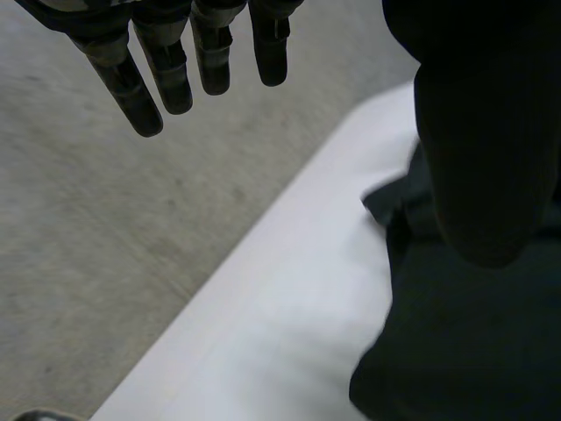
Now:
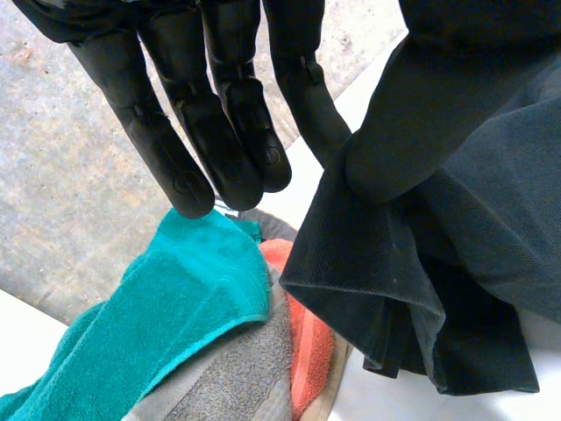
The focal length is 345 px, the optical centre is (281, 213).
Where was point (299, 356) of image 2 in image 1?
out of view
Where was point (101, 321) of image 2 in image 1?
out of view
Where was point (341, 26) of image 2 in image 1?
[231, 179]
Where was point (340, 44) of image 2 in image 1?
[231, 196]
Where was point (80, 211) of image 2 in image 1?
out of view
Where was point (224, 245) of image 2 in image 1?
out of view
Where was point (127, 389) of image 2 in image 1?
out of view
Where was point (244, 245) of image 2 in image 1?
out of view
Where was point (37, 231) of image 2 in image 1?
out of view
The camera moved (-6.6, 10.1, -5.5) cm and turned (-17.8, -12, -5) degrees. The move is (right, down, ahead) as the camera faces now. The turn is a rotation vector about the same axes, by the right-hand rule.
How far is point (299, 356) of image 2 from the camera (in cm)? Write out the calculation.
Same point in image 1: out of view, so can't triangulate
Depth by eye ≈ 27.3 cm
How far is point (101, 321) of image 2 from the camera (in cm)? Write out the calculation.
Same point in image 1: out of view, so can't triangulate
Depth by eye ≈ 30.8 cm
